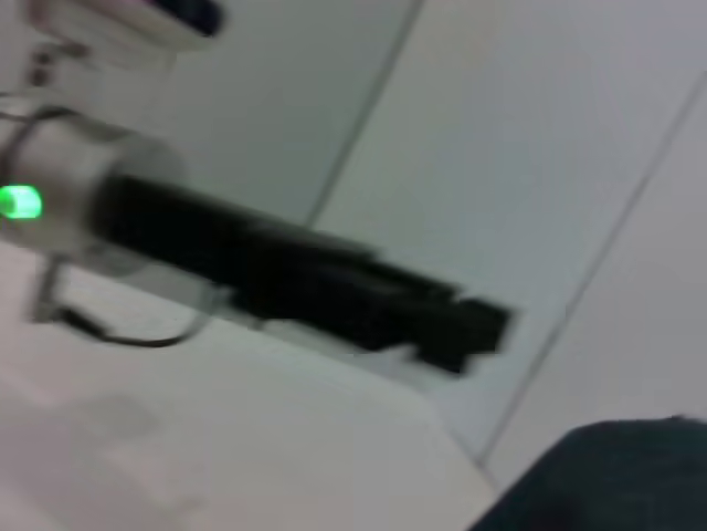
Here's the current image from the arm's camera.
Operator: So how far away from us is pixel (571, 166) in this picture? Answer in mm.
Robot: 674 mm.
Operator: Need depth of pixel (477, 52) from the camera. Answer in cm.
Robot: 92.1 cm.
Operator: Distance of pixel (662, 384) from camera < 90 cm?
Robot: Yes.
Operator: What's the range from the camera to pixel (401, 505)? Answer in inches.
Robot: 21.5 in.
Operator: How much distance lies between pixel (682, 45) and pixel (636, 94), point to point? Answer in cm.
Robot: 5.4 cm.
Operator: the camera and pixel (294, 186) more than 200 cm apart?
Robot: No.
